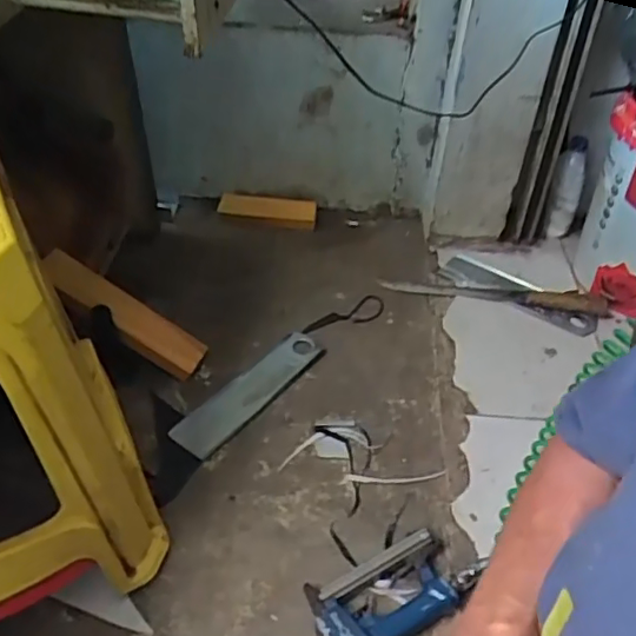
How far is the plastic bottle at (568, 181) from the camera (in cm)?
145.0
